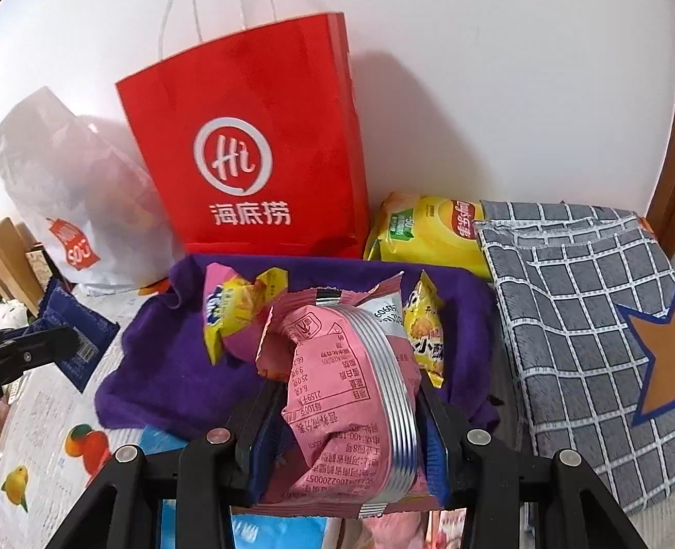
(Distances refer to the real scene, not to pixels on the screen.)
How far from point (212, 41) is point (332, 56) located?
0.339 ft

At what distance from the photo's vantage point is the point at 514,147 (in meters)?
0.330

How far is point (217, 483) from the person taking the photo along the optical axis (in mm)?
57

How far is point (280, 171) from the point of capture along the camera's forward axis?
27.7 cm

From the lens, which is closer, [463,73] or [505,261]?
[505,261]

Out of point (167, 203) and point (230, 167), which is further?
point (167, 203)

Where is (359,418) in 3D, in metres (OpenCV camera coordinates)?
(0.006, 0.039, 0.080)

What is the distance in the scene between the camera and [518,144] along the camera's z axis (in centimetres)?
32.6

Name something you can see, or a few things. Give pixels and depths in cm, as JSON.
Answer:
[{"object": "puffy pink bag", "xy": [342, 408], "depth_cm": 8.2}]

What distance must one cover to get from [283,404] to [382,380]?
0.034 meters

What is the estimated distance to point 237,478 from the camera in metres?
0.062

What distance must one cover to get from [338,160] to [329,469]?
0.778 feet

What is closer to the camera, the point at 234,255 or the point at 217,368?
the point at 217,368

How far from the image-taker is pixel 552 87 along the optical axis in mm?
264

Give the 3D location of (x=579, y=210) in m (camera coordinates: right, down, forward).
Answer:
(0.287, -0.082, 0.293)

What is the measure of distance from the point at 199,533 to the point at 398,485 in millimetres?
57

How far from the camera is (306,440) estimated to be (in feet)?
0.263

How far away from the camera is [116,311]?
1.209 feet
